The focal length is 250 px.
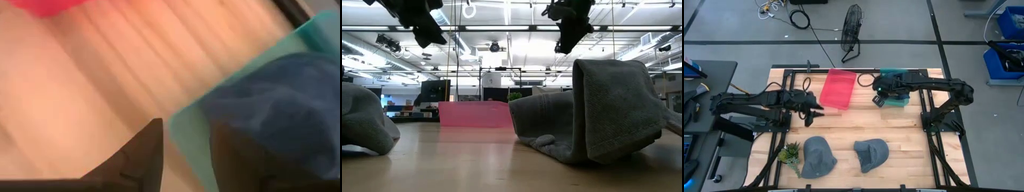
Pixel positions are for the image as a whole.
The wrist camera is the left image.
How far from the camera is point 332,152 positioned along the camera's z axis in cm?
25.6

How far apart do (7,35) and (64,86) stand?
94 mm

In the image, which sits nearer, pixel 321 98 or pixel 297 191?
pixel 297 191

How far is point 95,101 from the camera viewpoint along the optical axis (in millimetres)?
307

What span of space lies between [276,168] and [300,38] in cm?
34.4

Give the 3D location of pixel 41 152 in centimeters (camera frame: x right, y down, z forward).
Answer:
(-15.5, 6.7, 29.2)

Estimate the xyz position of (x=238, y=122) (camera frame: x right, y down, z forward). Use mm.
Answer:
(70, 27, 254)

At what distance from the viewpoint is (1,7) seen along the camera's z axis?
29.6 cm

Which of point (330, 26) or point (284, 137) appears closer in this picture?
point (284, 137)

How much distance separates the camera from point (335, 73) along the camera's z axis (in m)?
0.300

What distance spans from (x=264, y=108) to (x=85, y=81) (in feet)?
0.695

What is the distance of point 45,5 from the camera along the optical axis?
0.272 meters

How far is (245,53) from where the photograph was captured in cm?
34.7

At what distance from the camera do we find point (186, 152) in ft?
1.057

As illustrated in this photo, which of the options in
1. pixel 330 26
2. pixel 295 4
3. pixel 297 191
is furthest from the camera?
pixel 295 4

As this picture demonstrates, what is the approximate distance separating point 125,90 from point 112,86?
1.8cm

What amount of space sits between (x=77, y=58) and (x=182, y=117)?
0.154 meters

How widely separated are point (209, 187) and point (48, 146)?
0.682 feet

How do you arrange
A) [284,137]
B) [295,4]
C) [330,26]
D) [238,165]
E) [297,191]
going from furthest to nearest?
[295,4] > [330,26] > [284,137] > [238,165] > [297,191]

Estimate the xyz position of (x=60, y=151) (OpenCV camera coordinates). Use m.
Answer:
(-0.132, 0.067, 0.296)

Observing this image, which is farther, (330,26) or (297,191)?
(330,26)

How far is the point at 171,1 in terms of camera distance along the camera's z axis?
13.15 inches

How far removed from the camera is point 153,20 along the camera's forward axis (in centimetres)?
32.8
